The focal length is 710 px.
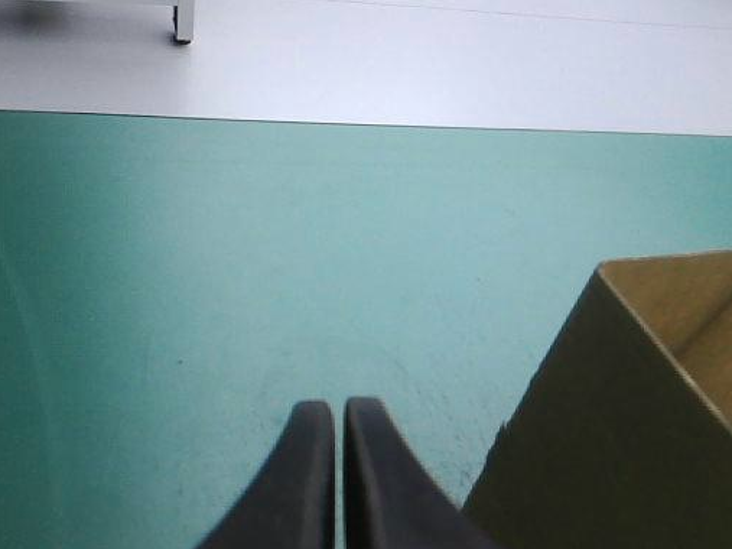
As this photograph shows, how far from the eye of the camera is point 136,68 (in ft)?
5.397

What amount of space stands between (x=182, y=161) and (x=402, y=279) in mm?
206

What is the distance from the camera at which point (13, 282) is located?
46.7 centimetres

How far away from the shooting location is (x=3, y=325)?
44.5cm

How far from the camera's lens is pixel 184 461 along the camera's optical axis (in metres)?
0.413

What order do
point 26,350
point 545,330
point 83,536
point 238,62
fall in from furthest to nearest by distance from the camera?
point 238,62 → point 545,330 → point 26,350 → point 83,536

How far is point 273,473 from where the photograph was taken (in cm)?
9.1

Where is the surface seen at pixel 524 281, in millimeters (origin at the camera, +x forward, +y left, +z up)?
(572, -125, -5)

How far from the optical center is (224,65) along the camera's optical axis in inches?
67.86

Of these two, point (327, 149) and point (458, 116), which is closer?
point (327, 149)

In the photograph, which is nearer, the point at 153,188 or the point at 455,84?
the point at 153,188

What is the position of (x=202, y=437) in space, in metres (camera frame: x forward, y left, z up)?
(0.425, 0.098, -0.097)

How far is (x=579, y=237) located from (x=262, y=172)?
0.904 feet

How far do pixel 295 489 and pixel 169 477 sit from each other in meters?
0.345

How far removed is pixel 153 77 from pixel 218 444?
1397 millimetres

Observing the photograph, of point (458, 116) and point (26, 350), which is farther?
point (458, 116)

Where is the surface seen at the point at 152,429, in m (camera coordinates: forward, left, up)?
(0.421, 0.127, -0.092)

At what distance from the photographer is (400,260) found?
557mm

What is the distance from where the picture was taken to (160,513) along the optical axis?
1.281 ft

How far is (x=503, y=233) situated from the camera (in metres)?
0.604

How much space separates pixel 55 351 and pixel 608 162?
525 mm

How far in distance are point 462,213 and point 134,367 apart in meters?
0.301

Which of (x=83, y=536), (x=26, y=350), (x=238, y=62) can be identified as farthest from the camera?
(x=238, y=62)
